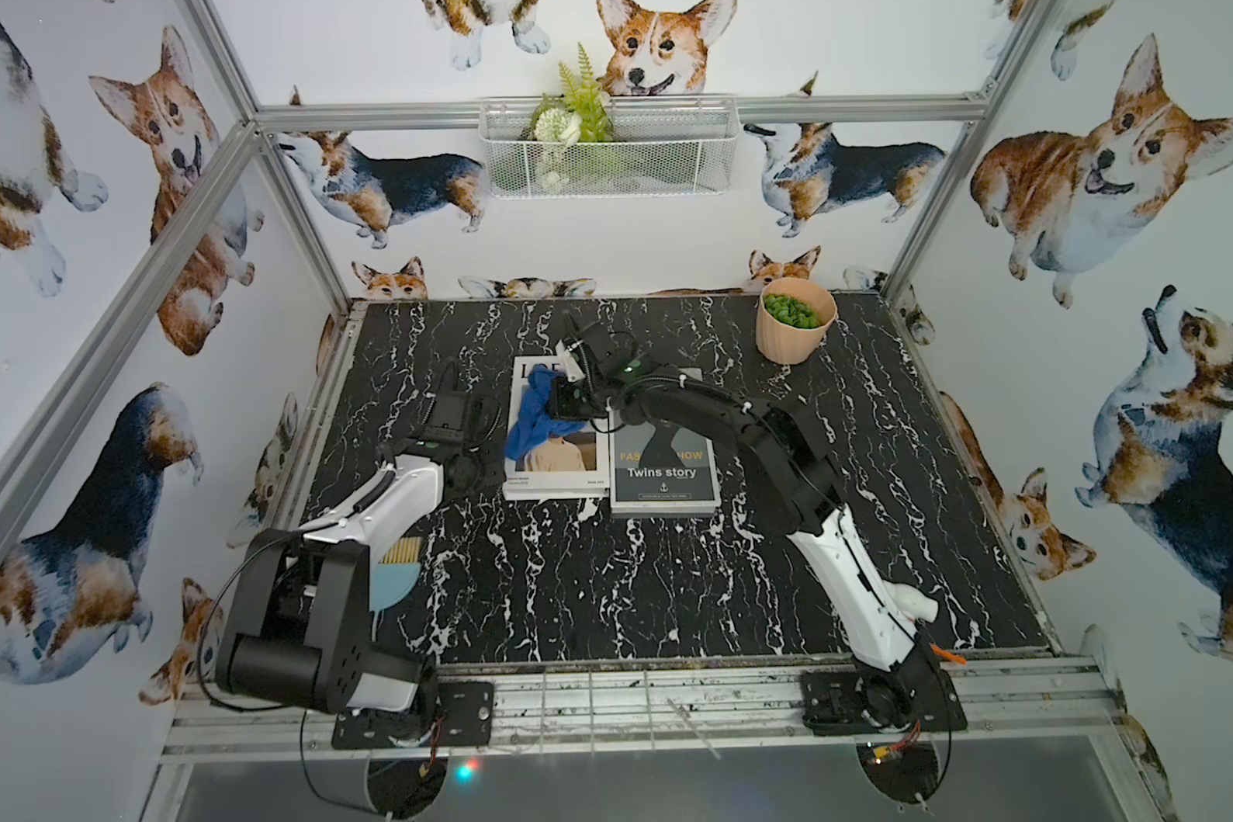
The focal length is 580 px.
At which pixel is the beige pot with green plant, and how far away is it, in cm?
(794, 316), 105.3 cm
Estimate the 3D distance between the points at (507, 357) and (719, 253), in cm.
48.7
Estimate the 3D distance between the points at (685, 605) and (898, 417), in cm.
53.0
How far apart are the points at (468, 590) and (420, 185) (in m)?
0.70
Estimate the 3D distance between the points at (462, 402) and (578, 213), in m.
0.52
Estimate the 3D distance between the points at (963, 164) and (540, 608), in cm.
102.8
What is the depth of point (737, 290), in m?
1.28
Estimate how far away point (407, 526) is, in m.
0.58
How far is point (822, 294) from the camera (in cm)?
108.6
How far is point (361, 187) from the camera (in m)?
1.06
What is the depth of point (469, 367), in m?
1.13
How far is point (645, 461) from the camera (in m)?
0.95
